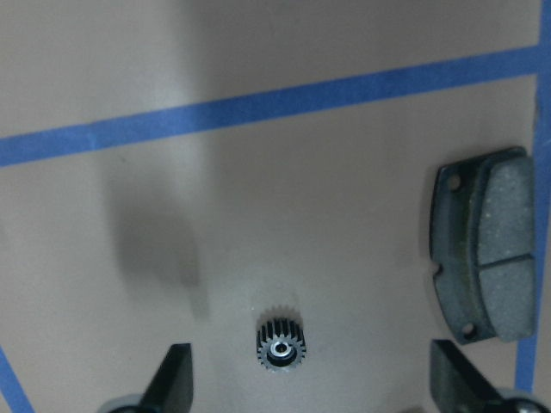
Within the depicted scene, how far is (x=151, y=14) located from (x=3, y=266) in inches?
4.55

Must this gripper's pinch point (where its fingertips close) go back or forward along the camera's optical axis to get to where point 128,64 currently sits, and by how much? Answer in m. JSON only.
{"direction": "back", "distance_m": 0.022}

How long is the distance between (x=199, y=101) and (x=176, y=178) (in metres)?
0.03

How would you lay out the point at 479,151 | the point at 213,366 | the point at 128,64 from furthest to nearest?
1. the point at 213,366
2. the point at 479,151
3. the point at 128,64

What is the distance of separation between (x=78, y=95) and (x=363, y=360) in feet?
0.55

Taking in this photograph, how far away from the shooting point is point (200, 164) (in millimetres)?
153

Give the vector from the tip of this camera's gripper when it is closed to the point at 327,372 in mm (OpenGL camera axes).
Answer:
(12, -22, -33)

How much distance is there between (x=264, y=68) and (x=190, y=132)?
0.117ft

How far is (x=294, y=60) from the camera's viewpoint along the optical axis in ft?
0.47

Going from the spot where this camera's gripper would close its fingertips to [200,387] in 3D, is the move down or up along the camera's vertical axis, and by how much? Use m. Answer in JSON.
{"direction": "down", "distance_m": 0.028}

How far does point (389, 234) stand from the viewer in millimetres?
169

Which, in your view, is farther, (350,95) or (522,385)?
(522,385)

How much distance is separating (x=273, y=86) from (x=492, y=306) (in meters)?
0.13

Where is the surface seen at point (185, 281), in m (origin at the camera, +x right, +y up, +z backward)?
(-0.039, -0.031, -0.170)

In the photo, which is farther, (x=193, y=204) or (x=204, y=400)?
(x=204, y=400)

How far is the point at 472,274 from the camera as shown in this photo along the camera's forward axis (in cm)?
17.1

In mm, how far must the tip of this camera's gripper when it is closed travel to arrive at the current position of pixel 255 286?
35

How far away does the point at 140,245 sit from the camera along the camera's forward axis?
0.16 metres

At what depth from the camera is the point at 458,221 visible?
0.535ft

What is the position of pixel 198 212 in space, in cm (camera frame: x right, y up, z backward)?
(-3.2, -0.2, -15.9)

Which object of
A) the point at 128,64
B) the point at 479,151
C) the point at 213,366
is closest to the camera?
the point at 128,64

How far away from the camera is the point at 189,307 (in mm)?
175

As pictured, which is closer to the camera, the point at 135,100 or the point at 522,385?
the point at 135,100

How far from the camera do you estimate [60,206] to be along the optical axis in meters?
0.15

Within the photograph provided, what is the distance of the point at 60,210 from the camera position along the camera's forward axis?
15.5 cm

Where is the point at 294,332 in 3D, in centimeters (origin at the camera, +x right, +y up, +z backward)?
(0.7, -5.5, -17.5)
